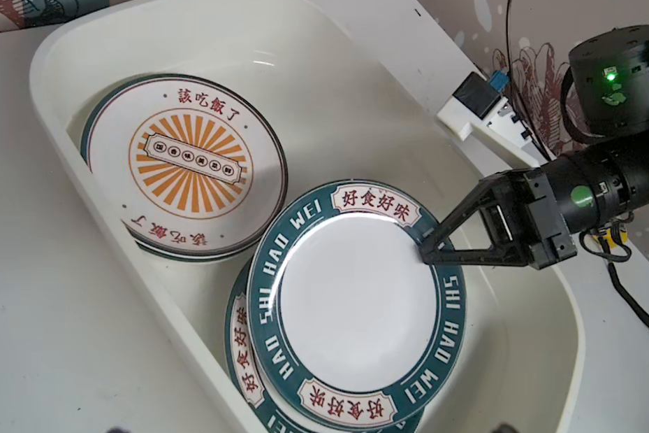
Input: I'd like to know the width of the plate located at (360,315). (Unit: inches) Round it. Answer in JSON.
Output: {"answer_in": 7}
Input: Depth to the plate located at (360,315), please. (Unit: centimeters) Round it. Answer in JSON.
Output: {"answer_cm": 38}
